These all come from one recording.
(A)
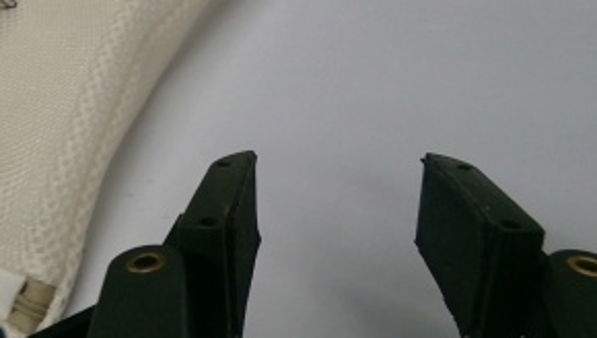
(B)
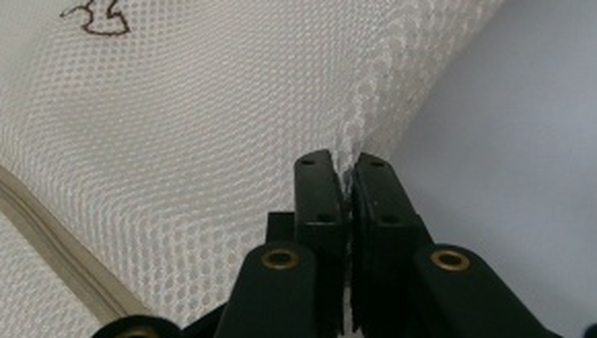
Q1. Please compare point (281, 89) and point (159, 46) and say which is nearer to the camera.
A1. Looks like point (281, 89).

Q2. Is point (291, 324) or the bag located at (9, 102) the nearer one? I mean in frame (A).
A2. Point (291, 324) is nearer.

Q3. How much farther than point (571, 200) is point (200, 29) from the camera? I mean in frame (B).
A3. Roughly 2.7 in.

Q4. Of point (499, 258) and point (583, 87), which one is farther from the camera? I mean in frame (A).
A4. Farther: point (583, 87)

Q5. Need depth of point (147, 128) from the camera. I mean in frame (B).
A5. Close to 7.2 in.

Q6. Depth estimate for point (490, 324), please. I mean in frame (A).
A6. Close to 3.0 in.

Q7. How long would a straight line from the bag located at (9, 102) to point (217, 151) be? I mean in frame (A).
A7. Estimated: 4.7 in.

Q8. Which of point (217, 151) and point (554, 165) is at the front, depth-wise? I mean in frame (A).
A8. Point (554, 165), by the look of it.

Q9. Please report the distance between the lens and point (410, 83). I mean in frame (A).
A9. Roughly 7.1 in from the viewpoint.

